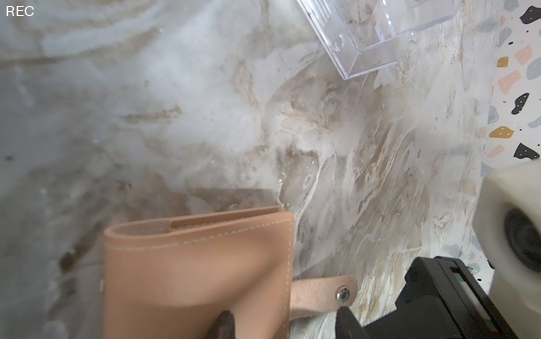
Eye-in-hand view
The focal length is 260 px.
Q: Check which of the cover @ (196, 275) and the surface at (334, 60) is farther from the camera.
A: the surface at (334, 60)
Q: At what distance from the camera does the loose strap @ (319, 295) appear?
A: roughly 0.145 meters
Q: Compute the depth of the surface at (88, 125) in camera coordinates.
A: roughly 0.078 meters
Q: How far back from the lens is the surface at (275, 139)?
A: roughly 0.126 meters
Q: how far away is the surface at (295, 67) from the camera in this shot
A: roughly 0.131 meters
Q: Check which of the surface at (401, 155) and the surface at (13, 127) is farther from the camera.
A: the surface at (401, 155)
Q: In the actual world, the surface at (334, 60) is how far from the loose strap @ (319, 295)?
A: roughly 0.128 meters
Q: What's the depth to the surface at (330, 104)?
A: roughly 0.153 meters
